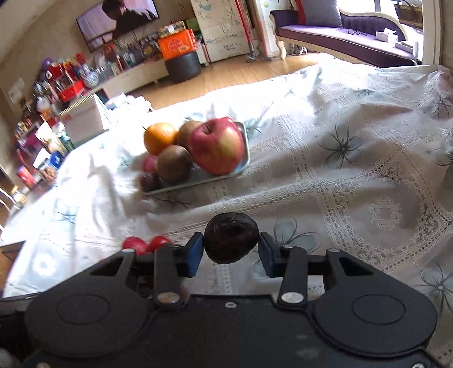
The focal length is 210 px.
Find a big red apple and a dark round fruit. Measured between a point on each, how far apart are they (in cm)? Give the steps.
Big red apple: pixel (216, 143), depth: about 26.4 cm
Dark round fruit: pixel (232, 234), depth: about 12.1 cm
Difference in the image plane: about 8.4 cm
Depth difference = 26.4 - 12.1 = 14.3 cm
Total distance = sqrt(difference in the image plane^2 + depth difference^2) = sqrt(8.4^2 + 14.3^2) = 16.6 cm
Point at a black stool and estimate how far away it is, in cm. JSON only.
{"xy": [184, 66], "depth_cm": 205.1}
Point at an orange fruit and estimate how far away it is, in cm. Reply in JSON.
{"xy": [159, 136], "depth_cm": 35.7}
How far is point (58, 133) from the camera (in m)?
0.868
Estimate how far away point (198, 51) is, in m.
2.231
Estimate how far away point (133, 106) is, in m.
1.018
